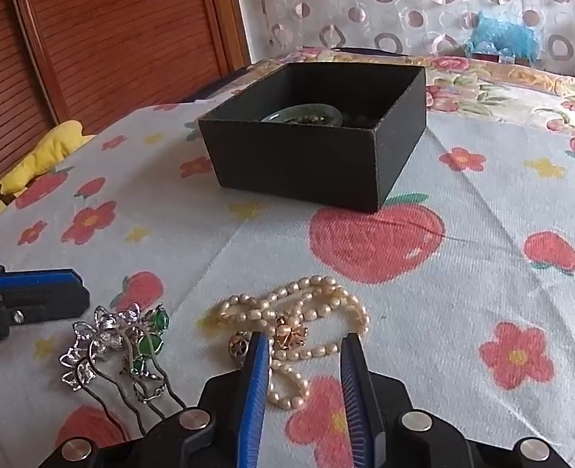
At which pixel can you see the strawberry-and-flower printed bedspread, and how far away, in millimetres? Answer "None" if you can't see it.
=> [529, 266], 179 millimetres
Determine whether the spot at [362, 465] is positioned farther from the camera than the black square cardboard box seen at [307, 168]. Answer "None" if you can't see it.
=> no
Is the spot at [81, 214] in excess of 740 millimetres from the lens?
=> no
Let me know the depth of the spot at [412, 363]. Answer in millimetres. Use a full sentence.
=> The camera sees the spot at [412, 363] at a depth of 155 millimetres.
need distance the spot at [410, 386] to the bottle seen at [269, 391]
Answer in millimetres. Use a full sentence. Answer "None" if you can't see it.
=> None
